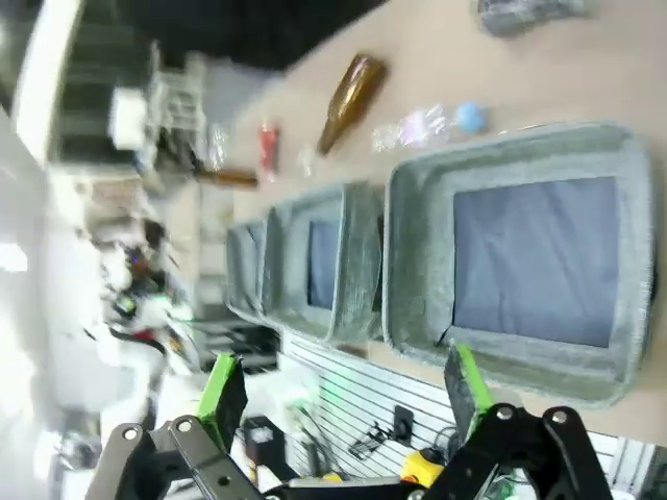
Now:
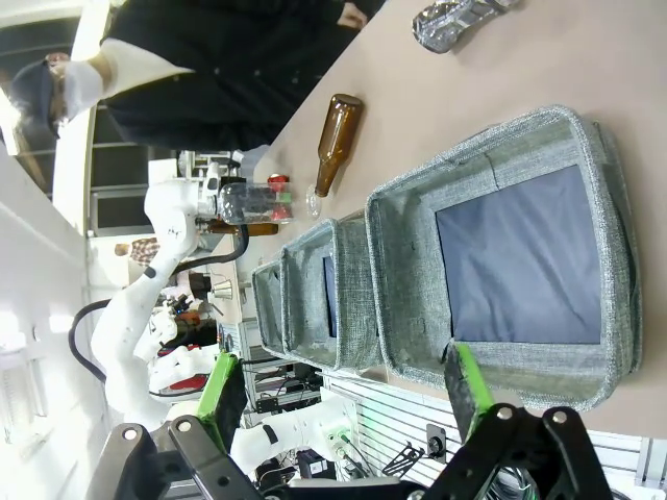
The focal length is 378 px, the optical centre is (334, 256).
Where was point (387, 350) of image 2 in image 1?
[388, 328]
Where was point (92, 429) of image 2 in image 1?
[37, 377]
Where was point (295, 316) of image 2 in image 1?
[275, 280]
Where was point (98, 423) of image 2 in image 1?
[43, 370]
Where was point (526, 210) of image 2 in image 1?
[554, 209]
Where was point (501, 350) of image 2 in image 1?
[505, 342]
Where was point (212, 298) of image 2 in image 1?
[169, 249]
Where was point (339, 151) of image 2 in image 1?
[350, 111]
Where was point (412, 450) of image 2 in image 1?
[379, 431]
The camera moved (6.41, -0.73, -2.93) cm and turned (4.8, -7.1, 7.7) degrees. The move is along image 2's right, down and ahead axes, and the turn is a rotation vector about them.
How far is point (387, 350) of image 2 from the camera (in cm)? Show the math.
Same point in image 1: (388, 328)
Lens distortion: small
Without the rotation = (388, 328) rotated by (-4.8, 7.1, -7.7) degrees = (450, 352)
Shift in x = 450 - 387 = 63 px
Pixels from centre = 450 - 334 = 116 px
Depth = (focal length · move right - pixels from centre · move ahead) / shift = (378 · 6.41 - 116 · (-2.93)) / 63 = (2422.98 - (-339.88)) / 63 = 2762.86 / 63 = 43.9 cm
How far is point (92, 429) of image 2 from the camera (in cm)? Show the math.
Same point in image 1: (37, 377)
Lens distortion: too large to triangulate
Estimated depth ≈ 346.3 cm
